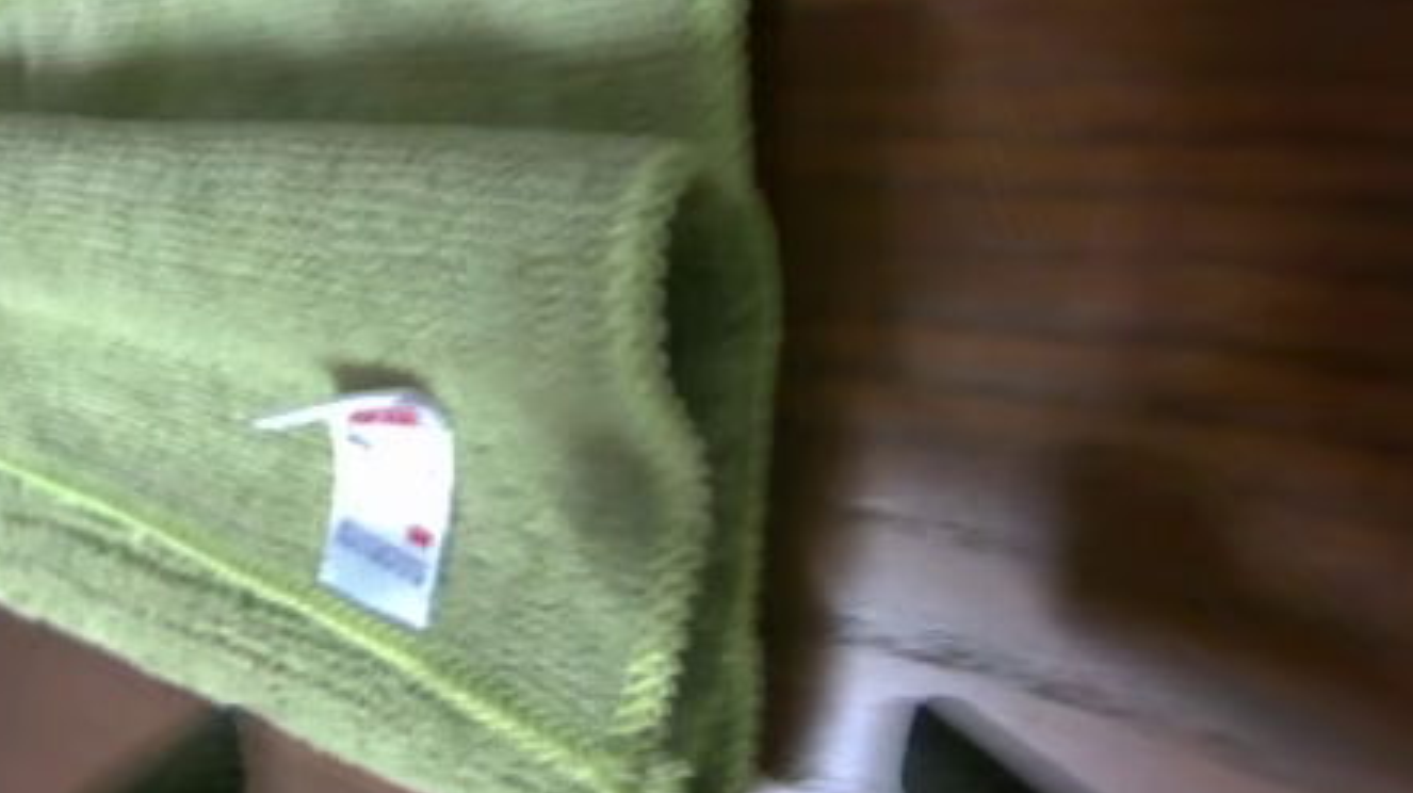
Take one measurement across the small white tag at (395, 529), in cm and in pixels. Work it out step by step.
Actual size ≈ 3.1 cm
Edge pixels: (340, 397), (430, 612)
Apparent size = sqrt((430 - 340)^2 + (612 - 397)^2) = 233 px
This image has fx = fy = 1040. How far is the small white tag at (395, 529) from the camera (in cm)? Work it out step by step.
Depth = focal length * actual size / apparent size = 1040 * 3.1 / 233 = 13.8 cm
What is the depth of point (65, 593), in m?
0.20
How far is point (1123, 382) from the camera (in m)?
0.10
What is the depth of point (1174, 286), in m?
0.09
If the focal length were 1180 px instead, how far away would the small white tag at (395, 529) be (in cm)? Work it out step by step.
Depth = focal length * actual size / apparent size = 1180 * 3.1 / 233 = 15.7 cm
